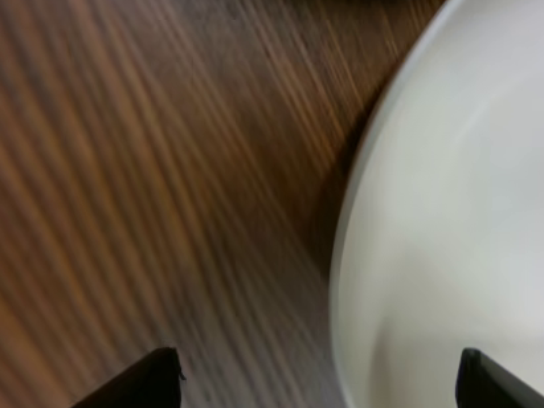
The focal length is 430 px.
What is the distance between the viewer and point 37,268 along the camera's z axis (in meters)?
0.14

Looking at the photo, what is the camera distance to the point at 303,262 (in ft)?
0.48

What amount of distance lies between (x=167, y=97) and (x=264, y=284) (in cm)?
6.7

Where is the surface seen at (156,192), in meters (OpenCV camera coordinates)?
(-0.035, -0.003, 0.137)

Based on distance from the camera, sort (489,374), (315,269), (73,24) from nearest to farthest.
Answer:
(489,374) → (73,24) → (315,269)

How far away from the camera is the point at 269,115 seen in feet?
0.43

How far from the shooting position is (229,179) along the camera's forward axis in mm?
137

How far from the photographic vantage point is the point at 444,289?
0.14 metres

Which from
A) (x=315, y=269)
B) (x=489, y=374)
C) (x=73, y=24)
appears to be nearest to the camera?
(x=489, y=374)

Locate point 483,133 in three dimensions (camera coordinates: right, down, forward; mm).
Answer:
(67, -22, 130)

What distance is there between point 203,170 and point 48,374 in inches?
3.58

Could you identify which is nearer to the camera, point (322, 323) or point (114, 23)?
point (114, 23)

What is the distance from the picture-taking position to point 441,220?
5.39 inches

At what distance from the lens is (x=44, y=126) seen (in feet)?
0.43

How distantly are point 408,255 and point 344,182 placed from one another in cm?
3.2

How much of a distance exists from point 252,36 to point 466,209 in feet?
0.28

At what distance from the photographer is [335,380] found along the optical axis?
0.16 m

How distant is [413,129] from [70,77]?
100 mm

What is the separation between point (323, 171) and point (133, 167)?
5.8 centimetres

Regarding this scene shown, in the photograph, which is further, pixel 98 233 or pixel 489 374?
pixel 98 233

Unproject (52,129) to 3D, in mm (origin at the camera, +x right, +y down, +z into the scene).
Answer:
(-62, -21, 130)

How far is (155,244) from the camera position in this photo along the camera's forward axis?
14.2cm

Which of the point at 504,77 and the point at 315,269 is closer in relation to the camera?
the point at 504,77
